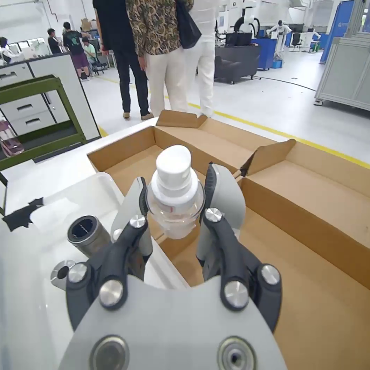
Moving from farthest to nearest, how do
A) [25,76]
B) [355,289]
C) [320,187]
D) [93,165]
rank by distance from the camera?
1. [25,76]
2. [93,165]
3. [320,187]
4. [355,289]

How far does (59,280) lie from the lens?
22.6cm

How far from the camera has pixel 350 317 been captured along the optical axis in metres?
0.206

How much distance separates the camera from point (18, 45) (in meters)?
3.704

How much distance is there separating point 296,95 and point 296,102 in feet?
0.944

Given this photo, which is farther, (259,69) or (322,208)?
(259,69)

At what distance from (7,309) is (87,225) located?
0.178 metres

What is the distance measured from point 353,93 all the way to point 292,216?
2.464 metres

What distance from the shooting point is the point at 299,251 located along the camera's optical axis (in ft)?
0.904

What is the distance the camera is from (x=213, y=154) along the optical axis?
0.377m

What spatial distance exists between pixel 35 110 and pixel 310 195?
212.6 centimetres

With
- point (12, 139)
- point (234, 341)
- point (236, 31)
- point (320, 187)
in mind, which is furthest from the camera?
point (236, 31)

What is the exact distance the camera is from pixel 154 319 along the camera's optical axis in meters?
0.053

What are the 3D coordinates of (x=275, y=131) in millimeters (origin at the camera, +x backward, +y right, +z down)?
(-1679, 914, -544)

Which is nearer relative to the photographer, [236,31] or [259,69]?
[236,31]

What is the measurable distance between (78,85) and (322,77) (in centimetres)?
276.5

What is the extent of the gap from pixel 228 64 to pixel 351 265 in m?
3.430

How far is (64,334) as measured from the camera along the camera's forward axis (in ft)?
0.730

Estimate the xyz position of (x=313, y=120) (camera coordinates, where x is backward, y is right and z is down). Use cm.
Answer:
(-179.6, 142.6, -72.3)

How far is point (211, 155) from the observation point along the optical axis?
37.1cm

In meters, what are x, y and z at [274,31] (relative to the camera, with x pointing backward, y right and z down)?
(-3.310, 1.937, -3.315)

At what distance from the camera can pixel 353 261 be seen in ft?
0.747

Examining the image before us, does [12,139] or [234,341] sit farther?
[12,139]
